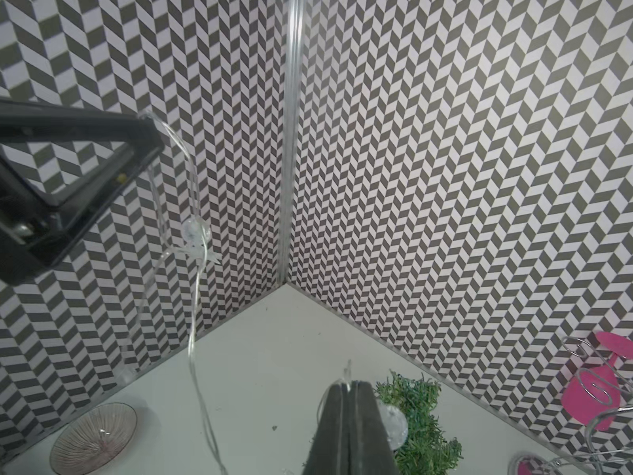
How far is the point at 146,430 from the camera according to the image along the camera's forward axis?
54.9 cm

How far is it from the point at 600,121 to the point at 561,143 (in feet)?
0.169

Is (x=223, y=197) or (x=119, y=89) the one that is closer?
(x=119, y=89)

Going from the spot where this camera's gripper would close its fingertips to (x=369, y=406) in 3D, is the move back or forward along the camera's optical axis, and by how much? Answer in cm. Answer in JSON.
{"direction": "back", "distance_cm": 1.8}

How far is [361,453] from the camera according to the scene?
6.1cm

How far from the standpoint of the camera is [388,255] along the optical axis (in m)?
0.720

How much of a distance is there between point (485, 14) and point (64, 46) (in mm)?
680

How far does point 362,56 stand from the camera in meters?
0.611

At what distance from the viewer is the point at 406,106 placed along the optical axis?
586 millimetres

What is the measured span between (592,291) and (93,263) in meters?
0.953

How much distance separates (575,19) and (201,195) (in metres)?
0.761

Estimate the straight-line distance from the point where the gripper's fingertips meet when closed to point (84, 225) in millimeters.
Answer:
147

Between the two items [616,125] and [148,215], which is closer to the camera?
[616,125]

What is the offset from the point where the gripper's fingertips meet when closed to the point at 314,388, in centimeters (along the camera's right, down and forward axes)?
(-0.7, 31.2, 58.9)

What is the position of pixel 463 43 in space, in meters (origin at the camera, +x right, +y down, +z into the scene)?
(0.276, -0.337, 0.497)

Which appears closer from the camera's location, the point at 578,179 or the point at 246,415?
the point at 246,415

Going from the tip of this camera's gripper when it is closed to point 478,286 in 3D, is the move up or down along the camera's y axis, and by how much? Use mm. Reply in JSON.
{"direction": "down", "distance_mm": 55}

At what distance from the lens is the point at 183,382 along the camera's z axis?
646 mm

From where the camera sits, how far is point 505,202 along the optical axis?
530 millimetres

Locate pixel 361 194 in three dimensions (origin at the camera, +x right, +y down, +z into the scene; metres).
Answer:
(0.122, -0.108, 0.716)

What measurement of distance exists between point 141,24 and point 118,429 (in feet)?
2.342

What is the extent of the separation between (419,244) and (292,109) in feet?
1.631

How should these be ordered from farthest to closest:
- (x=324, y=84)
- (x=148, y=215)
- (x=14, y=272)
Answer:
(x=324, y=84)
(x=148, y=215)
(x=14, y=272)

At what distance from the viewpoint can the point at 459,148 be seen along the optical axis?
1.803 feet

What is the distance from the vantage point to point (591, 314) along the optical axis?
49.8cm

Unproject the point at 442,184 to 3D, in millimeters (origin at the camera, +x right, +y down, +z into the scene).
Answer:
(281, -109, 589)

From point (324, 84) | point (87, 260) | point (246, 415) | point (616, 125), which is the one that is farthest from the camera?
point (324, 84)
